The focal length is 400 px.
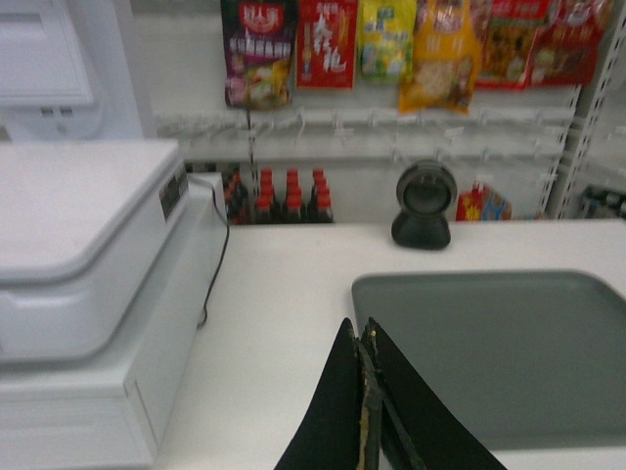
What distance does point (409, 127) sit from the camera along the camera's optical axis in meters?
1.067

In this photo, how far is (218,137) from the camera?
1045mm

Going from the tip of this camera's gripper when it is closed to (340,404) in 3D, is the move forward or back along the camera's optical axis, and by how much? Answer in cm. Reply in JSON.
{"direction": "back", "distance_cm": 3.0}

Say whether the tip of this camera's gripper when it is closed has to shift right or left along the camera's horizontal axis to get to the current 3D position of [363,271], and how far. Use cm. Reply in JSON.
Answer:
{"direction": "right", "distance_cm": 4.9}

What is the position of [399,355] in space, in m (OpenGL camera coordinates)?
(0.015, -0.024, -0.082)

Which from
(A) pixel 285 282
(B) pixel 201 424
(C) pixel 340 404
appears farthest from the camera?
(A) pixel 285 282

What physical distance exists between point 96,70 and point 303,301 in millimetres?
390

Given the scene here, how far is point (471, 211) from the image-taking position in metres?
1.142

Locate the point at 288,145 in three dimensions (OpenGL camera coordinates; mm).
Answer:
(-98, 257, -1067)

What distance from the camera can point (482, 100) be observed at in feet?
3.419

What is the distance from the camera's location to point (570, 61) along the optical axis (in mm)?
968

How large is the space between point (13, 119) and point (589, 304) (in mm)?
778

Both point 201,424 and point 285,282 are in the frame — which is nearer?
point 201,424

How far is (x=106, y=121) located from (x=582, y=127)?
117.9 cm

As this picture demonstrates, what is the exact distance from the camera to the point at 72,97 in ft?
1.577

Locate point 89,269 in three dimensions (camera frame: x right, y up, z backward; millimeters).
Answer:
(-155, -19, -259)

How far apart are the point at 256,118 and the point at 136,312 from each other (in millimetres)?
786

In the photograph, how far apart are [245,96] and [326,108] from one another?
0.207 meters

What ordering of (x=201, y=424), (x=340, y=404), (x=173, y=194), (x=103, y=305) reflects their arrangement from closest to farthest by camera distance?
1. (x=340, y=404)
2. (x=103, y=305)
3. (x=201, y=424)
4. (x=173, y=194)

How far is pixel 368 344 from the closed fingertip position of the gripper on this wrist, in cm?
1.1

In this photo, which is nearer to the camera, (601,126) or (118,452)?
(118,452)

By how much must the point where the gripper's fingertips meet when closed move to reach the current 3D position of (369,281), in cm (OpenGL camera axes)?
(5.3, -3.4, -44.7)

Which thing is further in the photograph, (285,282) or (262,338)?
(285,282)

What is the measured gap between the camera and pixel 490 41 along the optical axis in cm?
94.5

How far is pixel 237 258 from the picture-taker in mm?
618

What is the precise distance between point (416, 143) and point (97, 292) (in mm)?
967

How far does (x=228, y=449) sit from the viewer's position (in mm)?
339
